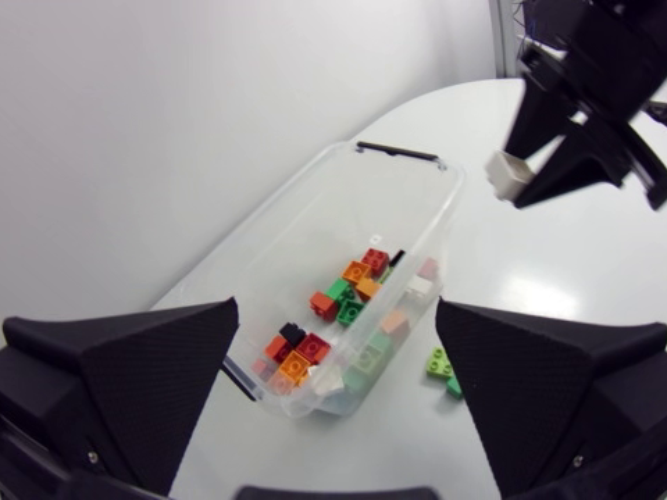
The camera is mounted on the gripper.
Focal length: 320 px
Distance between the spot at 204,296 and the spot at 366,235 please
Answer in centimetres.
26.6

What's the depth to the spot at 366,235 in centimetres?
48.8

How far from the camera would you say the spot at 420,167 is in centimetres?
32.6

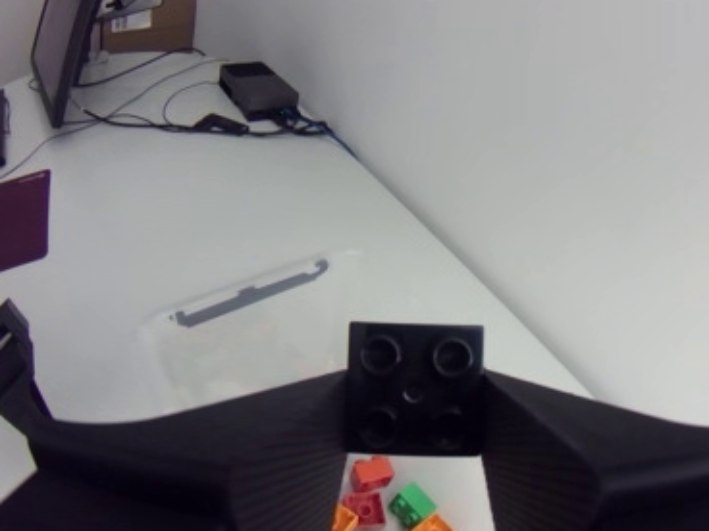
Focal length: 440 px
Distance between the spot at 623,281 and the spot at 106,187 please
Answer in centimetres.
75.5

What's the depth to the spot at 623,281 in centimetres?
42.8

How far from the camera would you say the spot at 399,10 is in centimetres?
63.2

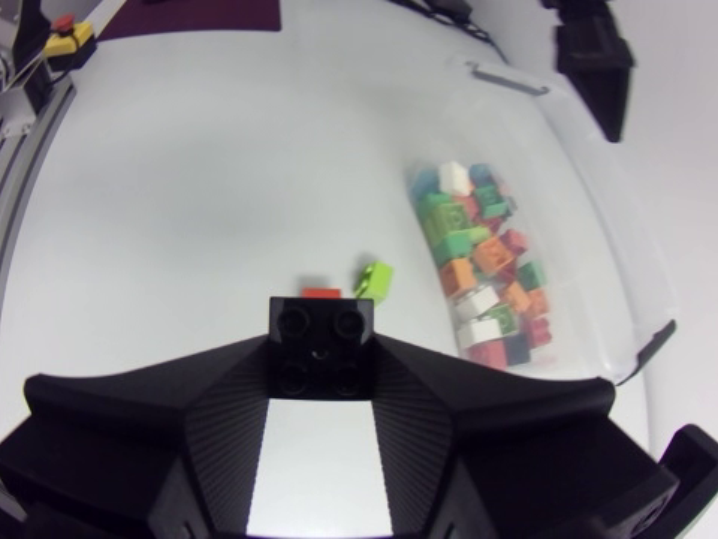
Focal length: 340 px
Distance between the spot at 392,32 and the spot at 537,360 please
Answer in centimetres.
66.6

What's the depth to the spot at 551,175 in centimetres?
34.4

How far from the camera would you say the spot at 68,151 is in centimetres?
28.0

